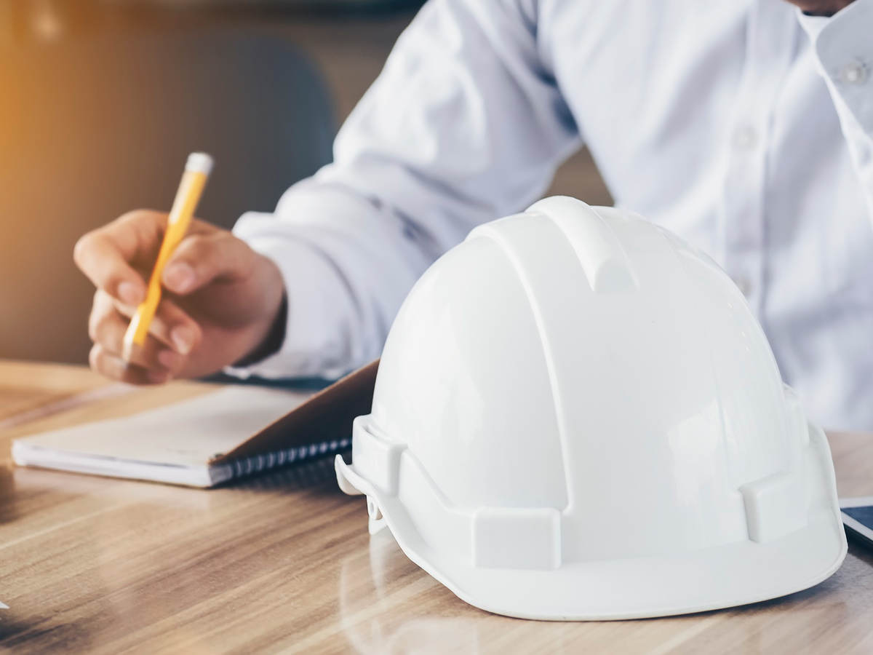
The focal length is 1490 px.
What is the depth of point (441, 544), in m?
0.73
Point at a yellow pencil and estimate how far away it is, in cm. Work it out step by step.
Location: (167, 246)
Edges: (127, 359), (204, 153)
Size in pixels = sqrt((204 - 127)^2 + (359 - 153)^2) = 220 px
Real size ≈ 15.1 cm
Distance from the camera = focal length * real size / size in pixels = 1490 * 15.1 / 220 = 102.3 cm
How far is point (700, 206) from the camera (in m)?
1.28
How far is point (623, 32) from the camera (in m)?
1.32
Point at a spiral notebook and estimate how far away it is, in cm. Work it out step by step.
Location: (209, 435)
Edges: (14, 461), (368, 409)
Size in pixels = sqrt((368 - 14)^2 + (461 - 409)^2) = 358 px
Real size ≈ 22.3 cm
Distance from the camera = focal length * real size / size in pixels = 1490 * 22.3 / 358 = 92.8 cm
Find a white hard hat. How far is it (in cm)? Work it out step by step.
Location: (591, 428)
Edges: (388, 337), (842, 540)
Size in pixels = sqrt((842 - 388)^2 + (540 - 337)^2) = 497 px
Real size ≈ 24.0 cm
Distance from the camera = focal length * real size / size in pixels = 1490 * 24.0 / 497 = 72.0 cm
